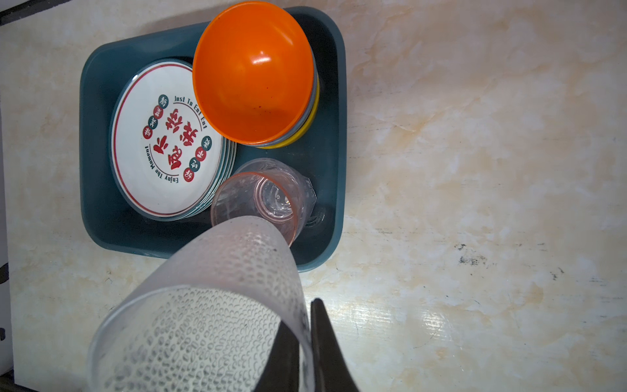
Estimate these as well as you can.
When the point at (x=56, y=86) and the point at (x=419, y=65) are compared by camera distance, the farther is the point at (x=56, y=86).
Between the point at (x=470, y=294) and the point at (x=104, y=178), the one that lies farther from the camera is the point at (x=104, y=178).
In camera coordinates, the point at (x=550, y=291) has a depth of 0.225 m.
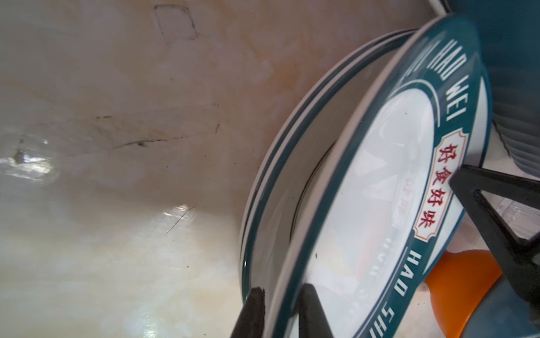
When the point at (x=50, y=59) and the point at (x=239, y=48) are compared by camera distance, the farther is the point at (x=239, y=48).
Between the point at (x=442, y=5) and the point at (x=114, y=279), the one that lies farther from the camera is the point at (x=442, y=5).
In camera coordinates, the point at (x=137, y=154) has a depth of 0.098 m.
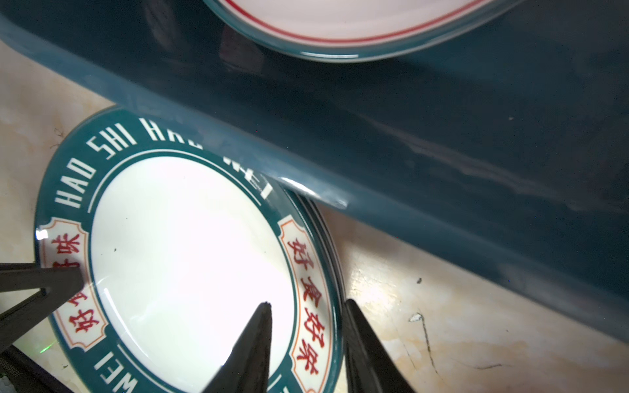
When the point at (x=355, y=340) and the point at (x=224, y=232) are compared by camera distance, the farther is the point at (x=224, y=232).
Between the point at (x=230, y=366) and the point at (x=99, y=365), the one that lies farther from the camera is the point at (x=99, y=365).
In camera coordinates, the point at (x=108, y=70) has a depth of 0.065 m.
